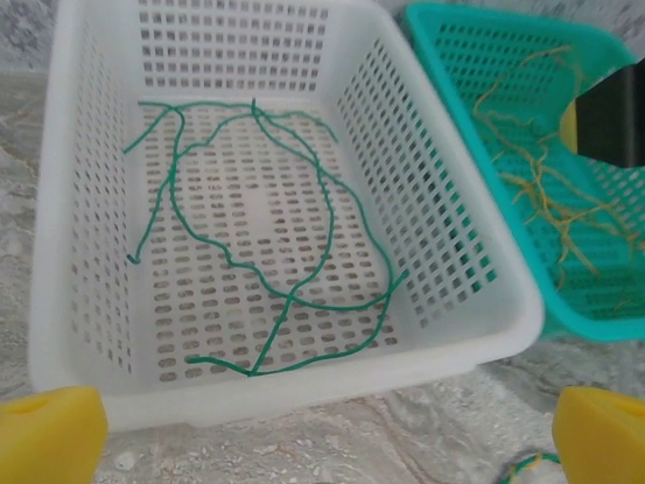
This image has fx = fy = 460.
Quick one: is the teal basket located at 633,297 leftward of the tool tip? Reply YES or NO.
NO.
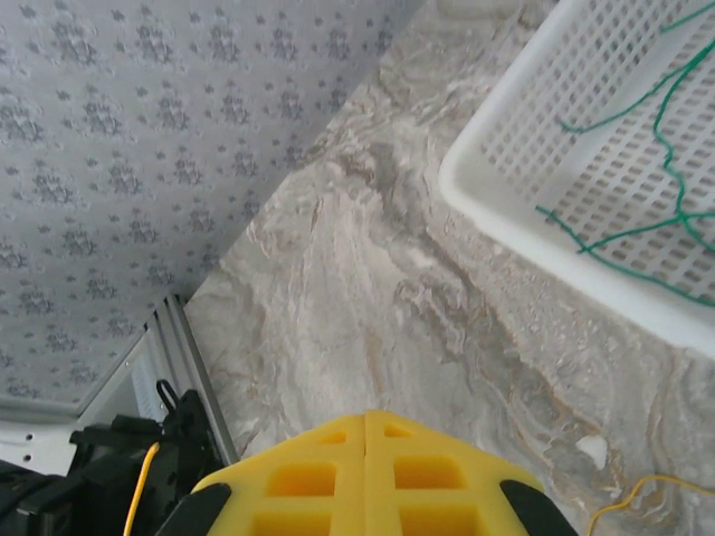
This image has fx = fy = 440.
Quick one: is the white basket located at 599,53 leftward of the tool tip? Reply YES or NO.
NO.
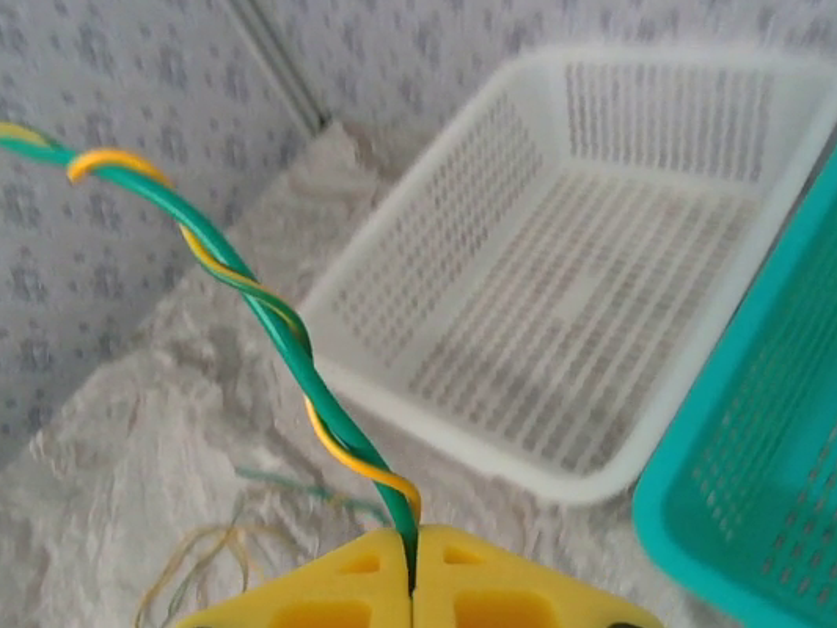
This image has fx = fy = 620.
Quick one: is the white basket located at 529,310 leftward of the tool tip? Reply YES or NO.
NO.
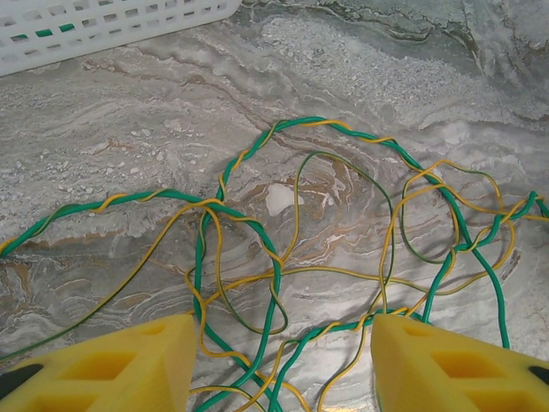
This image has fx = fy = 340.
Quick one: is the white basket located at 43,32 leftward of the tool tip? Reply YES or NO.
YES.
